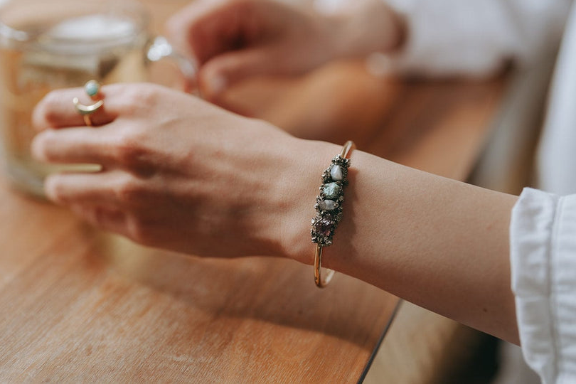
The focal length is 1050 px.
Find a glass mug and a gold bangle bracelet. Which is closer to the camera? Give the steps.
Glass mug: pixel (70, 62), depth ≈ 53.6 cm
Gold bangle bracelet: pixel (330, 208), depth ≈ 46.4 cm
Compare the depths: 46.4 < 53.6
Answer: gold bangle bracelet
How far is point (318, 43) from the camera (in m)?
0.703
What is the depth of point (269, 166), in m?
0.488
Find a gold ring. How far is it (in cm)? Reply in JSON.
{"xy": [92, 107], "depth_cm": 51.0}
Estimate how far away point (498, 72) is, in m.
0.767
